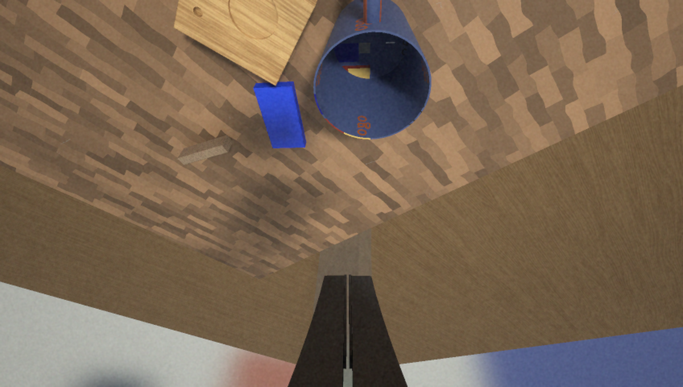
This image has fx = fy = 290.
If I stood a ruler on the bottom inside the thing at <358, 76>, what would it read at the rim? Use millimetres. 76 millimeters.
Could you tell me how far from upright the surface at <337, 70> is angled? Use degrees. 4°.
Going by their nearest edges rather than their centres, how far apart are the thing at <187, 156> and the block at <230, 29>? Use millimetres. 98 millimeters.
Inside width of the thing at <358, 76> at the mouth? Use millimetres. 69 millimeters.
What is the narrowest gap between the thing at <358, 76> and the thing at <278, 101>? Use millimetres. 45 millimeters.
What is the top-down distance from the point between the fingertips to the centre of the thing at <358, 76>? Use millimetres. 10 millimeters.
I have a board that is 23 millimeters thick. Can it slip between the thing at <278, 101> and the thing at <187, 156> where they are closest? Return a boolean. True
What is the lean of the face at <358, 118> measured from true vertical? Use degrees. 4°.
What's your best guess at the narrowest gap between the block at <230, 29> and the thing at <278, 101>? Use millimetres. 10 millimeters.
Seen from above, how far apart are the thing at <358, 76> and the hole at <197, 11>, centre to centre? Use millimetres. 124 millimeters.
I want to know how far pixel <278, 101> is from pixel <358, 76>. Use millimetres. 76 millimeters.
